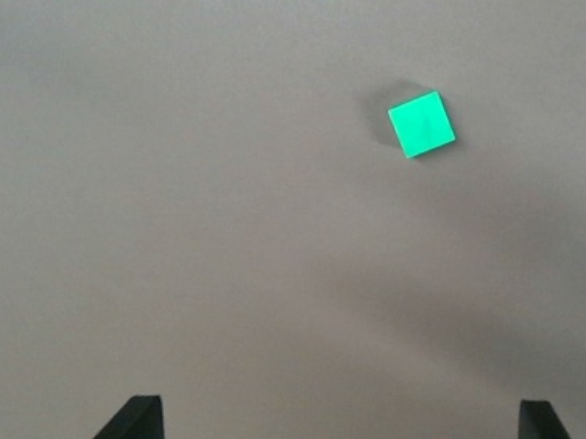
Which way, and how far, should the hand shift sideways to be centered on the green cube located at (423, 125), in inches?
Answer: 1.5 inches to the right
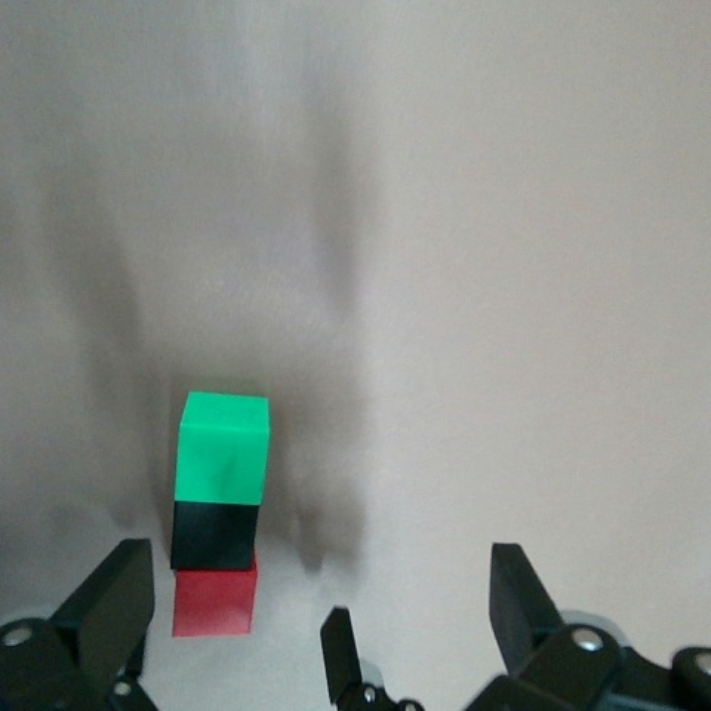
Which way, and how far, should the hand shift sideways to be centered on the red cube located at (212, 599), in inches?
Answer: 2.0 inches to the left
